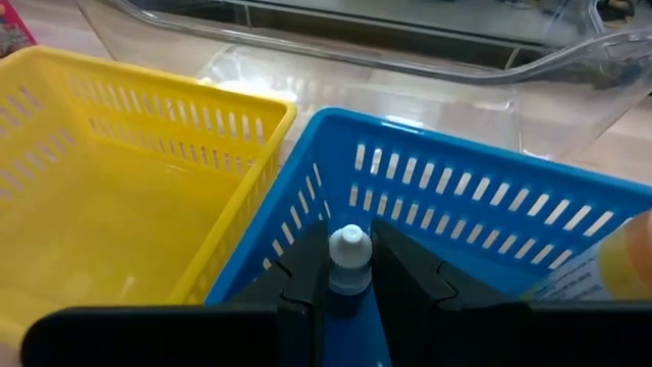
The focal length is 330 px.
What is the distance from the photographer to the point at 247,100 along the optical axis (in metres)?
0.15

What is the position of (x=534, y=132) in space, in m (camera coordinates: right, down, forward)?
(0.137, -0.033, 0.215)

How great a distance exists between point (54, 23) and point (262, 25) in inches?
7.84

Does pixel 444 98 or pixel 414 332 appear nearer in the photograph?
pixel 414 332

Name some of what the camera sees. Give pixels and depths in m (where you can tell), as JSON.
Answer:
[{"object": "yellow basket", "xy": [121, 153], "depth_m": 0.193}, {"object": "blue basket", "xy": [478, 184]}, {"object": "small bottle", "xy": [347, 258], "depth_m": 0.098}]

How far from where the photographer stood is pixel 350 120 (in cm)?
13.2

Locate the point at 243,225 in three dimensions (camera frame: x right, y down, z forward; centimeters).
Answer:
(-2.8, 1.5, 11.7)

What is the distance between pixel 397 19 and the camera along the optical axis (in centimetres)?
27.1

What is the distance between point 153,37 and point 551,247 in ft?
1.09

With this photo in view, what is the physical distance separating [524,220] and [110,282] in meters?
0.18

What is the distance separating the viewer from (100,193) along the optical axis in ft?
0.60

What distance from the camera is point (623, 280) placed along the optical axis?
8.0 centimetres

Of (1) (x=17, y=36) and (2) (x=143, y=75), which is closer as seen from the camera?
(2) (x=143, y=75)

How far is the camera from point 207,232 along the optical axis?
165 mm

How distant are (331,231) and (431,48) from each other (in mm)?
187

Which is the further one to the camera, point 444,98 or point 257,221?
point 444,98

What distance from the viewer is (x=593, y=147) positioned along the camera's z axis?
0.21 metres

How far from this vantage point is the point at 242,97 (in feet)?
0.48
